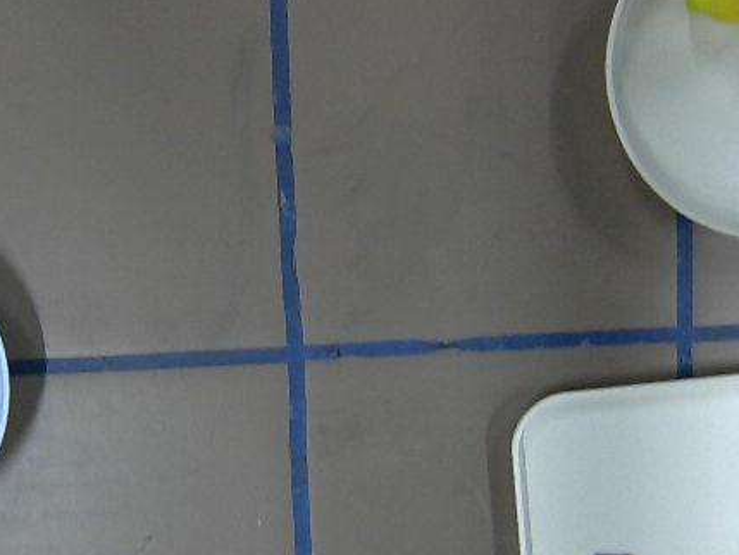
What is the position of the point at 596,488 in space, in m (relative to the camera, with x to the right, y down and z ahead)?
(0.139, 0.130, 0.503)

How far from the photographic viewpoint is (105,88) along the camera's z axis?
0.452 m

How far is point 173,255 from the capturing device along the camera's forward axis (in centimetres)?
46.4

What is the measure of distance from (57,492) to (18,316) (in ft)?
0.358

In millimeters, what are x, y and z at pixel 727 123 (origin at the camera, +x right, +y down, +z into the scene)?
(210, -91, 493)

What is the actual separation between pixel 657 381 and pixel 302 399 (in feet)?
0.712

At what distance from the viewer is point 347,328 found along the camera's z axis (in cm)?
47.9

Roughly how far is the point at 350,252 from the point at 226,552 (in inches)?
7.81

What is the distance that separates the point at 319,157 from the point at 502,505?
0.788 feet

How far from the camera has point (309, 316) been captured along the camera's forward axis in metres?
0.476

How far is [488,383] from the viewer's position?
492 millimetres

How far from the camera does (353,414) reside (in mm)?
484

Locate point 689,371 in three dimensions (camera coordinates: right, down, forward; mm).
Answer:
(195, 58, 507)

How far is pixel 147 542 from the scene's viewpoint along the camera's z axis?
47.4 centimetres

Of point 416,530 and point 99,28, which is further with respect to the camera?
point 416,530

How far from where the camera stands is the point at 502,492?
1.635 feet

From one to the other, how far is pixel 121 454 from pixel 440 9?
32.3 cm

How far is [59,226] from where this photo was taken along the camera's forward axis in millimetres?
455

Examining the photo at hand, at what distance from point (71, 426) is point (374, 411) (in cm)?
18.3

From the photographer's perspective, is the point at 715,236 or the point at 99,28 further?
the point at 715,236
